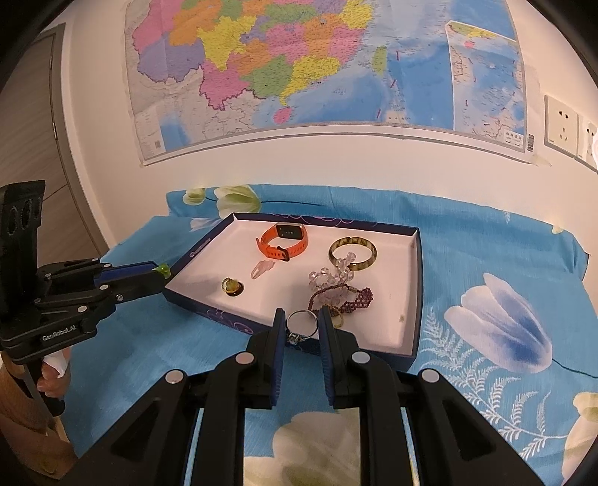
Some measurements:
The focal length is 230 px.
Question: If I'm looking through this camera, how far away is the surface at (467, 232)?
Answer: 29.3 cm

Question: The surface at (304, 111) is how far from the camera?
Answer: 32.1 cm

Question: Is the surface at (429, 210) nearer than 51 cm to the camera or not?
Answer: Yes

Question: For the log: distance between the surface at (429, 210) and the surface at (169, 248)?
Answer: 45.4 cm

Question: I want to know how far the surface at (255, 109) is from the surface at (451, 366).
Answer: 46.4 cm

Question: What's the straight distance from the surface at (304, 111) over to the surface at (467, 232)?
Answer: 32.7 cm

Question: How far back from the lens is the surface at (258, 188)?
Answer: 43.2 cm

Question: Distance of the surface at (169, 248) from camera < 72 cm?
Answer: Yes

